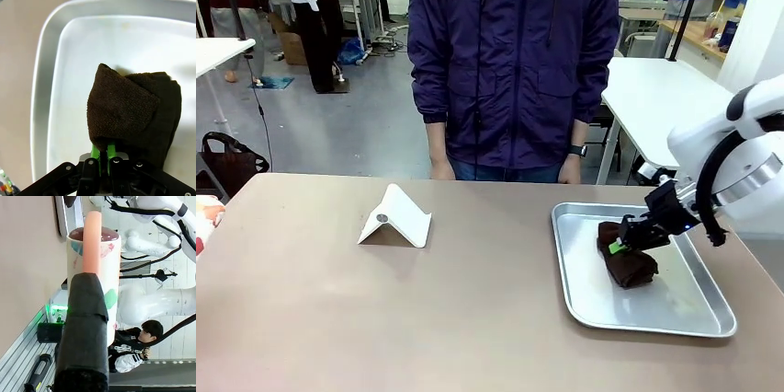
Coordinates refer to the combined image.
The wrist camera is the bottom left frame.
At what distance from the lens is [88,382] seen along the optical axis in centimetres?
8.9

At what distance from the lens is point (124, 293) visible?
3.690 ft

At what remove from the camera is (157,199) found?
0.859 m

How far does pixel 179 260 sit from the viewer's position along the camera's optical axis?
12.910ft

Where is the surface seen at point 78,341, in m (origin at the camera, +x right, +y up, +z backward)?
(-0.007, -0.017, -0.100)

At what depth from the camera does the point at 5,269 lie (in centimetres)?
47.4

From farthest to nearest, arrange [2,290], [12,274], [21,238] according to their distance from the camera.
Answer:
[21,238] → [12,274] → [2,290]

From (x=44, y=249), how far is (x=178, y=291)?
0.609 metres

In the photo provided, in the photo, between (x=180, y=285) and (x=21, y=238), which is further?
(x=180, y=285)

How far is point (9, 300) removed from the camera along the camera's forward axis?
1.591 ft

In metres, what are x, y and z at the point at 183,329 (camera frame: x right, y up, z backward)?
(1.429, -0.565, -4.439)

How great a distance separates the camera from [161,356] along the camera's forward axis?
15.385 ft

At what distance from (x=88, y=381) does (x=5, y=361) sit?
0.713 m

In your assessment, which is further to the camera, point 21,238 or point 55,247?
point 55,247

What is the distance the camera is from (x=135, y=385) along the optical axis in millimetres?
4142

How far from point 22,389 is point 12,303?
0.438 metres

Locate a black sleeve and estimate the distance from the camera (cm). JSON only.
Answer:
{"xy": [84, 337], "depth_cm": 10.1}

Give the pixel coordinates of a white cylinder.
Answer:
(110, 267)

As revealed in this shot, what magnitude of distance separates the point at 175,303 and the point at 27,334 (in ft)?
1.890
